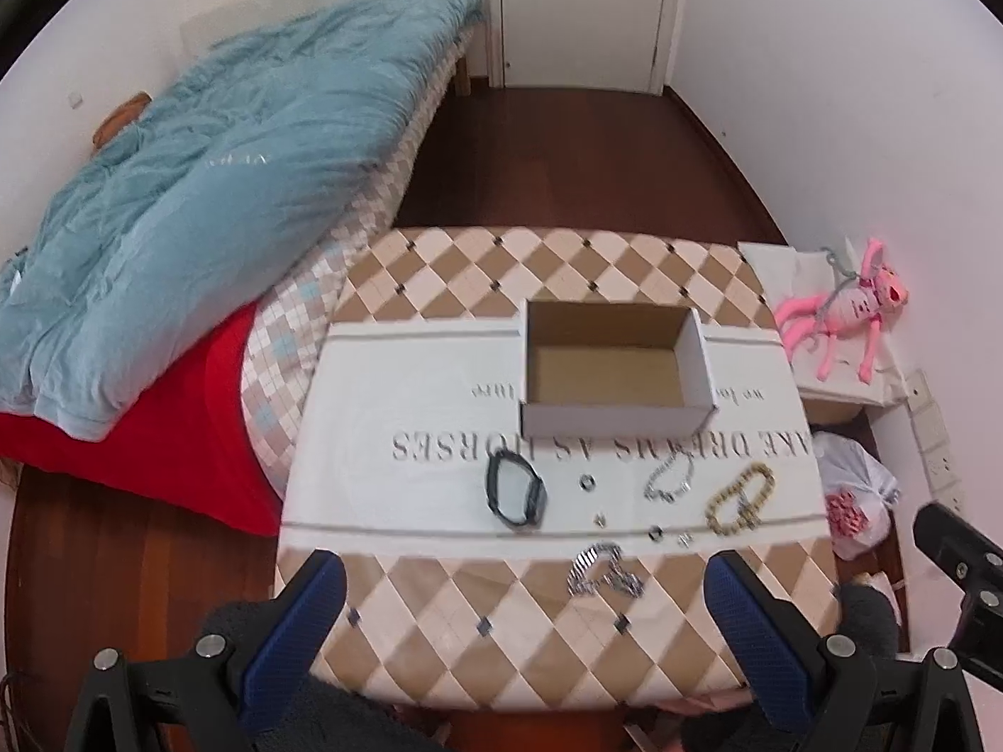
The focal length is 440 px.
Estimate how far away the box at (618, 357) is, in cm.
45.0
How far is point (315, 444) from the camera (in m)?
0.425
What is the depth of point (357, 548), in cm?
37.7
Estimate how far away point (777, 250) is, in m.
0.885
